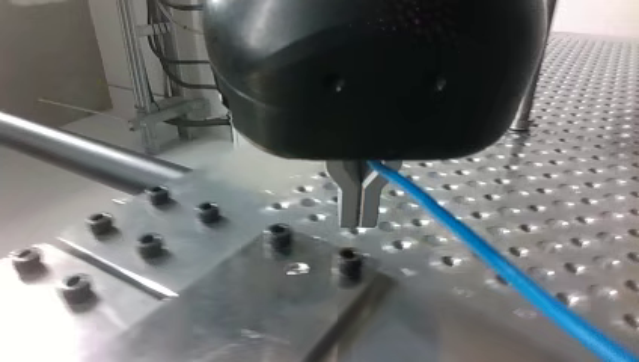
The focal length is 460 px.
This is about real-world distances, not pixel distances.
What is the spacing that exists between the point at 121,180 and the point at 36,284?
6.59 inches

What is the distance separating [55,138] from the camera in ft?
1.17

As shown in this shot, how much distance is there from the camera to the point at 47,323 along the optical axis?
0.458 feet

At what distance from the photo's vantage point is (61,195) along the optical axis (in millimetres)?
1667

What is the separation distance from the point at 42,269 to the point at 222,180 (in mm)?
90

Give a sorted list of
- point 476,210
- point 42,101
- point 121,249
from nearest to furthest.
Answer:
point 121,249 → point 476,210 → point 42,101

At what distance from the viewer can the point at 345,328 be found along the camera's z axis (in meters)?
0.14

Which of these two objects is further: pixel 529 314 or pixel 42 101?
pixel 42 101

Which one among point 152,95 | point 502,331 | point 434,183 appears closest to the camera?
point 502,331

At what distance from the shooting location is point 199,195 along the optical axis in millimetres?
217

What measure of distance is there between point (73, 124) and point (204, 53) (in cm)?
85.7

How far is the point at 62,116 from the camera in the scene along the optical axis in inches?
89.81

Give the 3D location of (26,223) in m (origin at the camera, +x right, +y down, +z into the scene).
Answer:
(-0.970, 0.093, 1.493)

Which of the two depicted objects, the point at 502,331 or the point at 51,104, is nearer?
the point at 502,331

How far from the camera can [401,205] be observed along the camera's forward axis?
0.21 metres

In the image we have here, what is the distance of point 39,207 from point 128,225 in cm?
166.1

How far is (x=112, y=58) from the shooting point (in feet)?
7.66

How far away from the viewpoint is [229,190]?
8.69 inches

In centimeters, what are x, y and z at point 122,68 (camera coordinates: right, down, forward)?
(-101.9, -64.0, 232.1)

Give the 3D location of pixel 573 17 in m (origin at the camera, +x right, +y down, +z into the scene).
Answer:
(0.563, -0.403, 1.040)

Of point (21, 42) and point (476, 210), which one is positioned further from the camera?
point (21, 42)

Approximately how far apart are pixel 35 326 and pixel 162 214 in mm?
70

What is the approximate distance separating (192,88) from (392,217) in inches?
76.93
